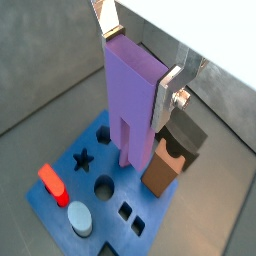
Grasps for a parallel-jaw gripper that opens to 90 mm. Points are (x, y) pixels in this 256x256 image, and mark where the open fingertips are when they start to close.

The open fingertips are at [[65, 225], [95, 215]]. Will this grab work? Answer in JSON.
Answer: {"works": true}

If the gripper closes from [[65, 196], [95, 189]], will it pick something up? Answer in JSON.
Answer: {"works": false, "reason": "misses"}

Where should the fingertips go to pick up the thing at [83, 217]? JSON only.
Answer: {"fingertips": [[72, 239], [88, 203]]}

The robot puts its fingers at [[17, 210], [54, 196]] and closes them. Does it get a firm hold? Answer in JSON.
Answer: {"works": false, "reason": "finger_hits_object"}

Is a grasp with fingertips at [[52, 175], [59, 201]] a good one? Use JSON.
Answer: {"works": false, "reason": "too_narrow"}

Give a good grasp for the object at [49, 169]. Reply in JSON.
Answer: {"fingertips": [[45, 199], [64, 177]]}

